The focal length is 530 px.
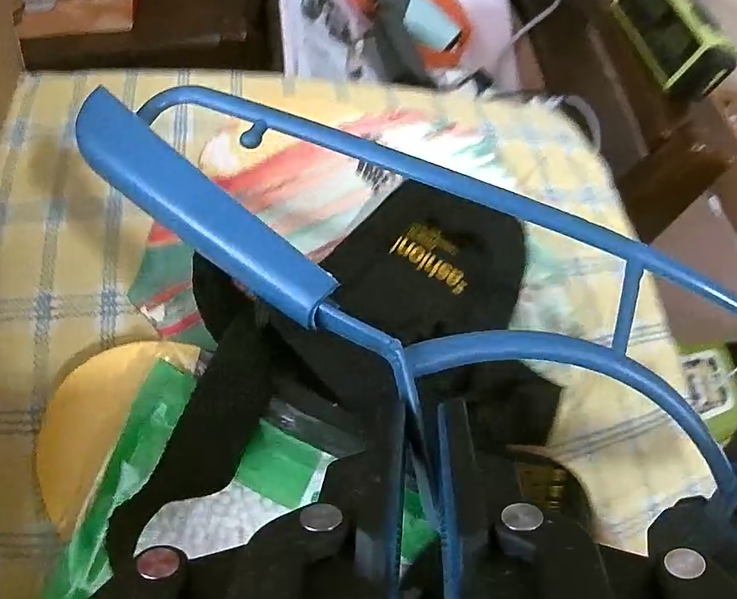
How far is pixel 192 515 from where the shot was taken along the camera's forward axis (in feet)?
0.50

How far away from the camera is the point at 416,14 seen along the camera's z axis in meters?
0.58

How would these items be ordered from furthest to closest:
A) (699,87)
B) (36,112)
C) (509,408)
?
1. (699,87)
2. (36,112)
3. (509,408)

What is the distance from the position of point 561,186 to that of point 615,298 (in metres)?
0.08

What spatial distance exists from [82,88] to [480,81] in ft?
1.73

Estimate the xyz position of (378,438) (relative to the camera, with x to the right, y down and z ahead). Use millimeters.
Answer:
(2, 29, 108)

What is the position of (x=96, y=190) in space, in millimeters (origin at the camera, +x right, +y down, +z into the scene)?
(-126, -49, 217)

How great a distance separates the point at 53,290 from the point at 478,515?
191 mm

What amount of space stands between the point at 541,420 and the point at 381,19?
541 mm

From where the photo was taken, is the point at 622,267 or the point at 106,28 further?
the point at 106,28

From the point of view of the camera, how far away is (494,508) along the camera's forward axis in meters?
0.08

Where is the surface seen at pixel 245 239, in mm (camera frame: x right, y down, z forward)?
(-31, -15, 128)

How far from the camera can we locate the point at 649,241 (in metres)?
0.54

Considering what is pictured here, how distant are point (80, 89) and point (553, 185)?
276 mm

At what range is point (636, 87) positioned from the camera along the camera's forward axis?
0.46 meters

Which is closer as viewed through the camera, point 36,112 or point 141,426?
point 141,426

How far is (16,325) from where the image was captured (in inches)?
7.16

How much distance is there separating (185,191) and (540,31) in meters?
0.69

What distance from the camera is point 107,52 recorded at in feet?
1.59

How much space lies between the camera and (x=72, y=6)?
17.42 inches

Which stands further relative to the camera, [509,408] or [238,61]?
[238,61]

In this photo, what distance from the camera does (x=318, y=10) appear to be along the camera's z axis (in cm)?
54.0

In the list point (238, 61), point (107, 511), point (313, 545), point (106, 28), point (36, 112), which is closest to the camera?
point (313, 545)
